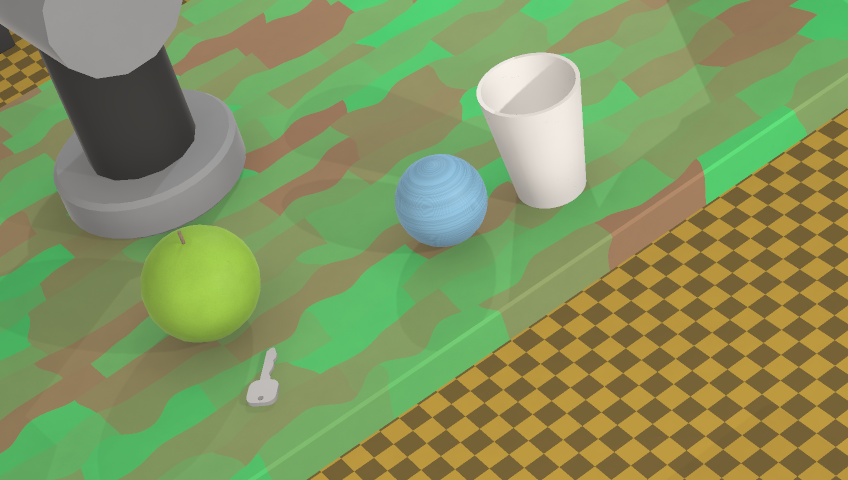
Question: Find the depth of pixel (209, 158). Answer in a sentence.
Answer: In camera coordinates, pixel (209, 158) has a depth of 1.29 metres.

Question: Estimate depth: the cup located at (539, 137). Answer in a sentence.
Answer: The cup located at (539, 137) appears at a camera distance of 1.17 metres.

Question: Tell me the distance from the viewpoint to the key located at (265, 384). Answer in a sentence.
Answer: The image puts the key located at (265, 384) at a depth of 1.15 metres.

